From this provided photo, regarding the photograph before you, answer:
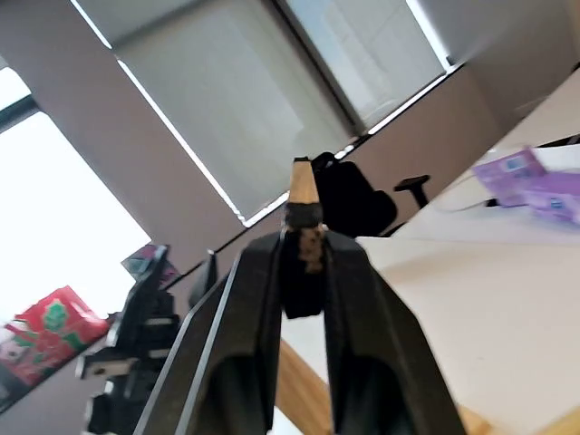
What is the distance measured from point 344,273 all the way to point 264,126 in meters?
1.900

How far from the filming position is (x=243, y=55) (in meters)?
1.778

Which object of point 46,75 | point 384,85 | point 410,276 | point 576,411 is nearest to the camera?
point 576,411

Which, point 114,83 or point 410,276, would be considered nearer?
point 410,276

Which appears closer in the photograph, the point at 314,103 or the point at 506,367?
the point at 506,367

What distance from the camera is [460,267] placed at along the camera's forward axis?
0.509 metres

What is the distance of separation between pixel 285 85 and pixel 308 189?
6.563ft

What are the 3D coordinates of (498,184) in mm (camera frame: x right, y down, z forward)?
(404, -90, 547)

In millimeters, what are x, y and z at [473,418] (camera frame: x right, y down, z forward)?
(176, 186, 270)

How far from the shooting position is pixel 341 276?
68mm

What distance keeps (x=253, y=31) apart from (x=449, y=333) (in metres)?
2.069

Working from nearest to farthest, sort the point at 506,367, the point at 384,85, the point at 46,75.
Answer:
the point at 506,367
the point at 46,75
the point at 384,85

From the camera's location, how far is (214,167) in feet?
5.695

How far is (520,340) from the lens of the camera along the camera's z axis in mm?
329

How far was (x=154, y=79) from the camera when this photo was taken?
164.2cm

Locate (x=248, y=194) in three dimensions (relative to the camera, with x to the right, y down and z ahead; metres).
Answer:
(-0.305, -0.233, 1.797)

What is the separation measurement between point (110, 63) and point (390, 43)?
1.874 m

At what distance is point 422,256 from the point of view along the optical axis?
0.618 metres

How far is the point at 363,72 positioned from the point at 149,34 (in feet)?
4.658

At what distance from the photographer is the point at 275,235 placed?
8.9 cm

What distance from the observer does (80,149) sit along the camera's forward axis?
1.509 metres

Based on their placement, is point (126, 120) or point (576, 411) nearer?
point (576, 411)

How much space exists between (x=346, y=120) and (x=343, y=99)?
15.0 cm
